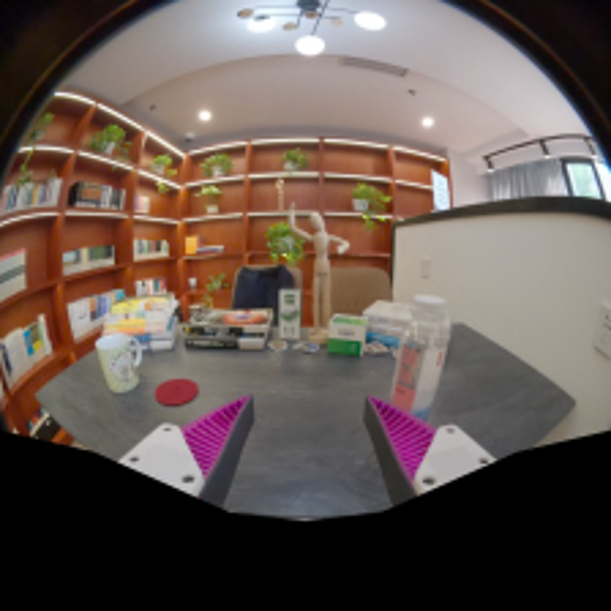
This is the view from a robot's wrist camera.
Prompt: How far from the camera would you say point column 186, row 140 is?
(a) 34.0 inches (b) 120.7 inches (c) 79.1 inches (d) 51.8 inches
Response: (c) 79.1 inches

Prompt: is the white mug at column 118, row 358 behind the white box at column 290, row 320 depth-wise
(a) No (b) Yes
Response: (a) No

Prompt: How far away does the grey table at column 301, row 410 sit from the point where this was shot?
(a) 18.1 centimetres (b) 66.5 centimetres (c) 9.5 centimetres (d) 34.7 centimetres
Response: (d) 34.7 centimetres

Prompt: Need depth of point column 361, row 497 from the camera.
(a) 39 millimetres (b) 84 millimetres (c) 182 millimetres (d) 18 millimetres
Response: (c) 182 millimetres

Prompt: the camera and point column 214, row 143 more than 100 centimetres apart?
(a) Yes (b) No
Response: (a) Yes

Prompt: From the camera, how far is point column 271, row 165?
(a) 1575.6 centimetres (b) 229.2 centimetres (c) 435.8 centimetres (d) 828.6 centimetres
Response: (b) 229.2 centimetres

